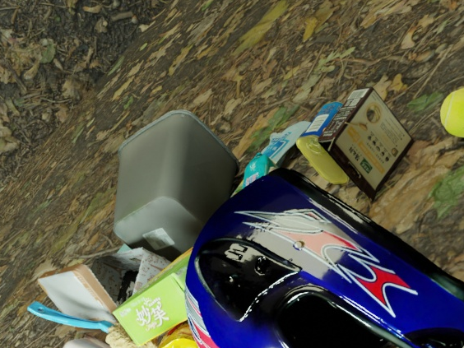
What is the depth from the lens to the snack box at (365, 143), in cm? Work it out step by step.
Edge pixels: (367, 87), (373, 198)
Actual size parallel to the image plane: about 16.2 cm
Size in pixels = sqrt((373 - 367)^2 + (198 - 87)^2) = 111 px
Focal length: about 750 px
Distance = focal length * actual size / size in pixels = 750 * 16.2 / 111 = 109.5 cm
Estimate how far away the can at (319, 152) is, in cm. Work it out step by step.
Edge pixels: (327, 103), (335, 184)
Actual size parallel to the image plane: about 12.9 cm
Size in pixels = sqrt((335 - 327)^2 + (184 - 103)^2) = 81 px
Distance = focal length * actual size / size in pixels = 750 * 12.9 / 81 = 119.4 cm
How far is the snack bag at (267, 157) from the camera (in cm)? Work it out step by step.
Edge pixels: (234, 194), (310, 123)
Actual size parallel to the image plane: about 19.2 cm
Size in pixels = sqrt((310 - 234)^2 + (194 - 123)^2) = 104 px
Distance = focal length * actual size / size in pixels = 750 * 19.2 / 104 = 138.5 cm
